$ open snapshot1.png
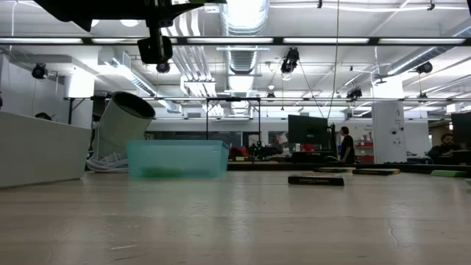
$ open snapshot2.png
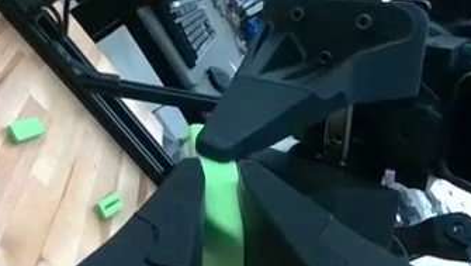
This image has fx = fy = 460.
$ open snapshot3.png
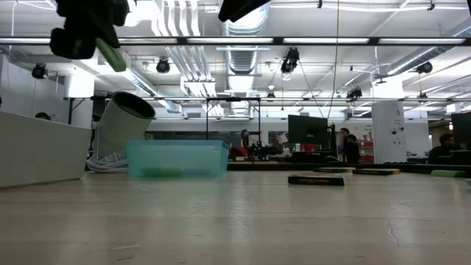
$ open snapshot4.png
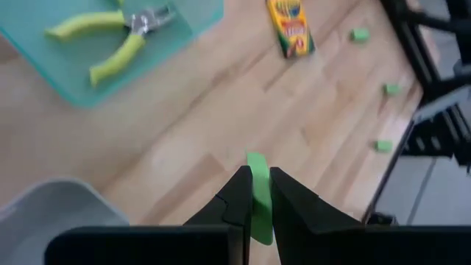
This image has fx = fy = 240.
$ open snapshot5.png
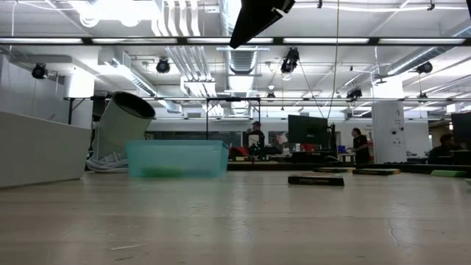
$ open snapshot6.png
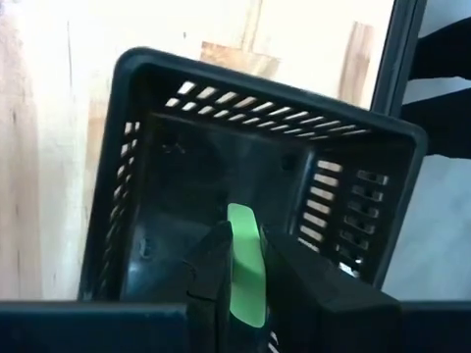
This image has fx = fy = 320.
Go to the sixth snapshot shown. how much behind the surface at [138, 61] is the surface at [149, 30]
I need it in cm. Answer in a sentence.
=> The extra depth of the surface at [149, 30] over the surface at [138, 61] is 5.2 cm.
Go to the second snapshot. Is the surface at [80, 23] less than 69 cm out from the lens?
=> no
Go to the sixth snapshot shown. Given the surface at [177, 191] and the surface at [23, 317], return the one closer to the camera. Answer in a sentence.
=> Comparing the surface at [177, 191] with the surface at [23, 317], the nearer to the camera is the surface at [23, 317].
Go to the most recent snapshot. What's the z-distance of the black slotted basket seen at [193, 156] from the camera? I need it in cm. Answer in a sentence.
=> From the lens, the black slotted basket seen at [193, 156] is about 14.5 cm away.
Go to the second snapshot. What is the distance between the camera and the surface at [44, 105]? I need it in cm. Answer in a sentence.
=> The z-distance from the camera to the surface at [44, 105] is 54.5 cm.
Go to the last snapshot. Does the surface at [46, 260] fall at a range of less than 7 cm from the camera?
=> no
